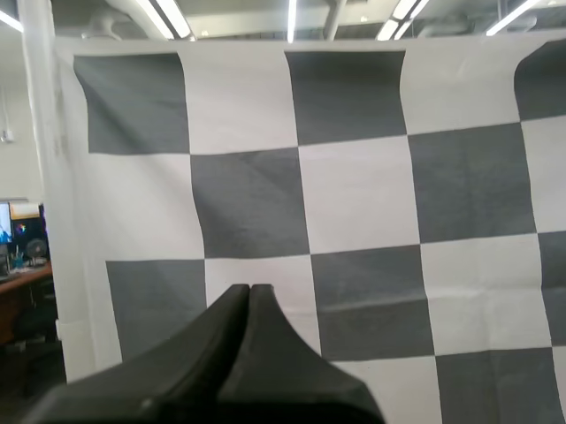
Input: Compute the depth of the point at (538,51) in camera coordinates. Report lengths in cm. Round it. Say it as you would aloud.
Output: Forty-seven centimetres
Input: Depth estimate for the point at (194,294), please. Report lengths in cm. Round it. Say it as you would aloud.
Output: Forty-eight centimetres
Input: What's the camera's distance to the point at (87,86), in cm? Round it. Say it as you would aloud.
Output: Fifty centimetres
